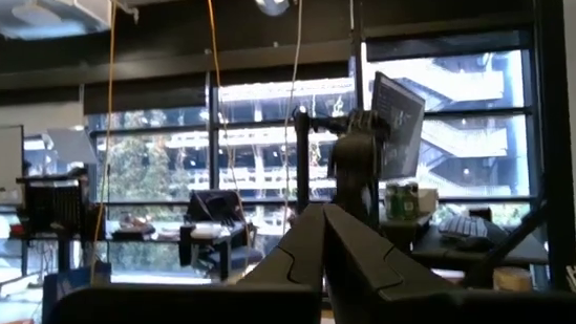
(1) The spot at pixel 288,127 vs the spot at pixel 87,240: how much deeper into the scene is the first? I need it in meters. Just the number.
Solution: 1.10
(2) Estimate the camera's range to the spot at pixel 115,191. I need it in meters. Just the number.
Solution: 3.54
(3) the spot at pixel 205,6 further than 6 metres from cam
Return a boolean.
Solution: false
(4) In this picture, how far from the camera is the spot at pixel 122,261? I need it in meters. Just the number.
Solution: 3.35
